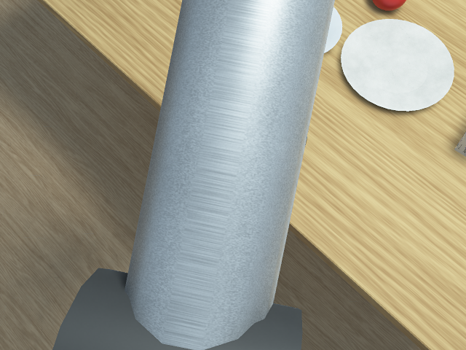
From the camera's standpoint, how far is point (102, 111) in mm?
1630

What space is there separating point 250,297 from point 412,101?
75.8 cm

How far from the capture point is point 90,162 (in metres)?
1.55

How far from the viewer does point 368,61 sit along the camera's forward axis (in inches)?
37.51

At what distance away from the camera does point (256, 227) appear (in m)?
0.24

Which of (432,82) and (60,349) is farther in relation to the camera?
(432,82)

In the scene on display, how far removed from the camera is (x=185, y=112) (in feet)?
0.81

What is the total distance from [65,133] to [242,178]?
4.808 feet

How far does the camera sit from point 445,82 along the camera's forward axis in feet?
3.03

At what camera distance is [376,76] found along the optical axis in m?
0.94

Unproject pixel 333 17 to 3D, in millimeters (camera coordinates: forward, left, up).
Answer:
(986, -201, 313)

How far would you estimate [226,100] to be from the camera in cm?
23.8

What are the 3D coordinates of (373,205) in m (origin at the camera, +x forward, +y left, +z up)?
(0.834, -0.237, -0.052)

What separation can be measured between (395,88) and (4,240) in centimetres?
115.7

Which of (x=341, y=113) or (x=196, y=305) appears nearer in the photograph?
(x=196, y=305)

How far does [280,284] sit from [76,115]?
84.7cm

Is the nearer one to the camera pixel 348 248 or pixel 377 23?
pixel 348 248
